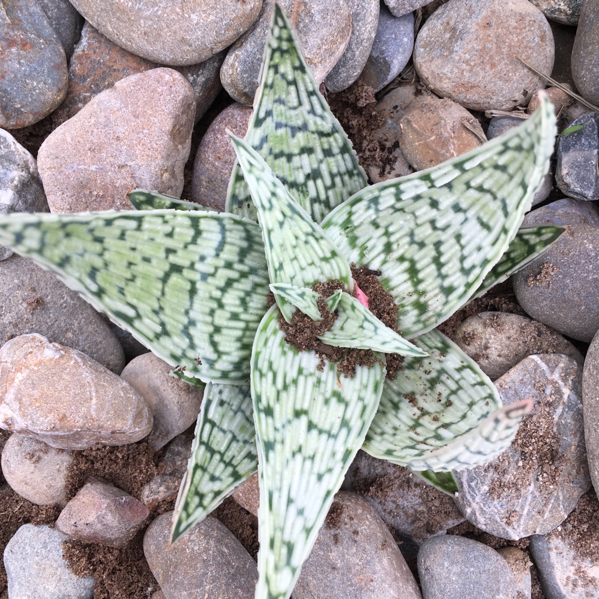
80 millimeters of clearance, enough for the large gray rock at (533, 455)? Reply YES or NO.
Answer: YES
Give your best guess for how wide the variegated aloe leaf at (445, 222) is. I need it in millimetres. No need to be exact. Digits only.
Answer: 33
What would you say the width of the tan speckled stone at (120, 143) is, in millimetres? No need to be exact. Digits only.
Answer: 40
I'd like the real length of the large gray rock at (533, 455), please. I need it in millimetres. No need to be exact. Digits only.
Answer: 59
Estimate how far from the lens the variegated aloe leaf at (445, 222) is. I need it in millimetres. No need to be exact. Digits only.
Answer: 211
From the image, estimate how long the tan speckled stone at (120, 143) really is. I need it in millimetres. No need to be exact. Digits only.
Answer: 57
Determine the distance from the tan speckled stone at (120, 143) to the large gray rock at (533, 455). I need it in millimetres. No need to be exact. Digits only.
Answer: 163
